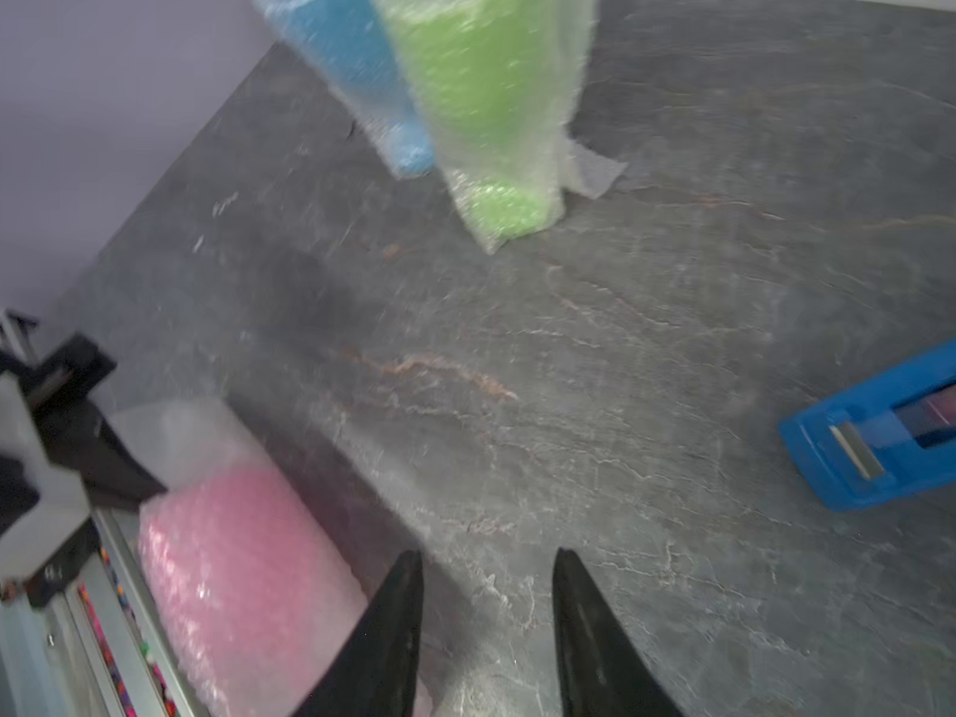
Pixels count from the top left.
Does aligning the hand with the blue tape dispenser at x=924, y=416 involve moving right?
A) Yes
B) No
A
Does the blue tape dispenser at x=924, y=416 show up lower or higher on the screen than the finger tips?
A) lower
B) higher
B
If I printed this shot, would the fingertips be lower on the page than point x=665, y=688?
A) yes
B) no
B
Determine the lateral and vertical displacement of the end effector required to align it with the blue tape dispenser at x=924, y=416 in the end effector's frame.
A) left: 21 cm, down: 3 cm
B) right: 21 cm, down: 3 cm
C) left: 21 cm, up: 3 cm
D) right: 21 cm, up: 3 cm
B
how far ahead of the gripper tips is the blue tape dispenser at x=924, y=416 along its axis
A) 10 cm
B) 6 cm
A
